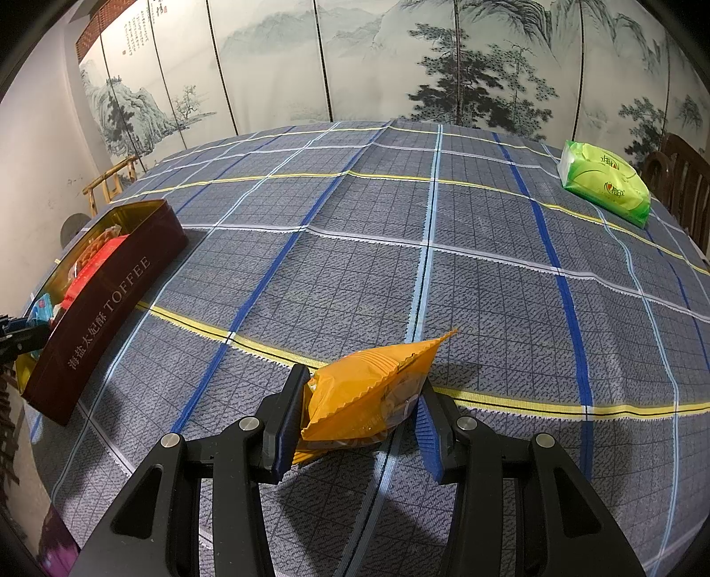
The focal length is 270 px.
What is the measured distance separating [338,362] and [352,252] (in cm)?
11.0

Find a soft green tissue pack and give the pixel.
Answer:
(606, 182)

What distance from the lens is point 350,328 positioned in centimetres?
15.1

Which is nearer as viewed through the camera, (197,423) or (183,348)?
(197,423)

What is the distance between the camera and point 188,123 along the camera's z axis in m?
1.058

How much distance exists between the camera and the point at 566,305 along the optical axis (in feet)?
0.469

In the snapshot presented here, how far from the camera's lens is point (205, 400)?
5.03 inches

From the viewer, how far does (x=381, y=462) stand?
10.4 centimetres

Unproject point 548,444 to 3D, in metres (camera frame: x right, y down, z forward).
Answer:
(0.060, 0.044, 0.060)

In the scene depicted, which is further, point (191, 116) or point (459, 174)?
point (191, 116)

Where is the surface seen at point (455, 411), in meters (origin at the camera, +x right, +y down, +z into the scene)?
(0.034, 0.038, 0.085)

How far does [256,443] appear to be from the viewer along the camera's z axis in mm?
71

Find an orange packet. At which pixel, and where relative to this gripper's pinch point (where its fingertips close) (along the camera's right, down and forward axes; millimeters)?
(368,391), offset (3, -8, -45)

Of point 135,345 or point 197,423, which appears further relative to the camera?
point 135,345

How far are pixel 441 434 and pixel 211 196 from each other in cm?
36.0

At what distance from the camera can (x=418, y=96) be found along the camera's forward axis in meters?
0.755

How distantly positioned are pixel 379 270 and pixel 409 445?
0.110 meters

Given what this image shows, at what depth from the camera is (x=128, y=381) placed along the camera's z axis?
0.136 m

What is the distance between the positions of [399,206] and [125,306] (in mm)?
259
